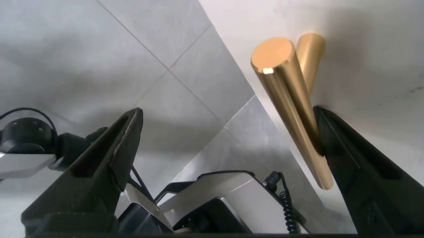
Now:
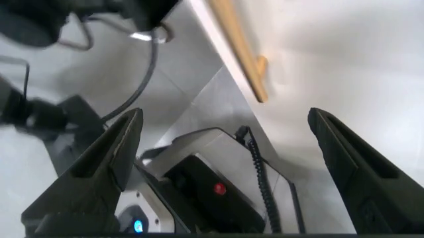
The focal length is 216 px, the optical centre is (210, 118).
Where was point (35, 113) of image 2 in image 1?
[65, 148]
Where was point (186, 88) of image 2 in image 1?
[219, 113]
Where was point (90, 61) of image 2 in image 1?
[125, 86]
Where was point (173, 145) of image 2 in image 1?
[198, 182]
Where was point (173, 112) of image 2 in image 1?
[204, 136]
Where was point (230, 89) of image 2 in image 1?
[265, 118]
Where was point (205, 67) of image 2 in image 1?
[240, 92]
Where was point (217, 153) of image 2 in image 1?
[245, 200]
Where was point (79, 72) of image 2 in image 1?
[114, 96]
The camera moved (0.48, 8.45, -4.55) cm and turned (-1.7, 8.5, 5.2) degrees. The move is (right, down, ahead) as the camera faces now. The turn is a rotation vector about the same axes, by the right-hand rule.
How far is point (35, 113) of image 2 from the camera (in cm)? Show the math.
In image 1: (65, 148)
Lens distortion: small
With the camera's turn undone = (65, 148) rotated by (1.7, -8.5, -5.2) degrees = (18, 161)
Shift in y = 161 - 113 = 48 px
Pixels from centre = 161 - 118 = 43 px
Depth = (focal length * move down - pixels from centre * move ahead) / shift = (216 * 8.45 - 43 * (-4.55)) / 48 = (1825.2 - (-195.65)) / 48 = 2020.85 / 48 = 42.1 cm
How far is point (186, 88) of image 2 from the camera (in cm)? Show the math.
In image 1: (219, 113)
Lens distortion: small
With the camera's turn undone = (219, 113) rotated by (1.7, -8.5, -5.2) degrees = (186, 107)
Shift in y = 107 - 88 = 19 px
Pixels from centre = 107 - 118 = -11 px
Depth = (focal length * move down - pixels from centre * move ahead) / shift = (216 * 8.45 - (-11) * (-4.55)) / 19 = (1825.2 - 50.05) / 19 = 1775.15 / 19 = 93.4 cm
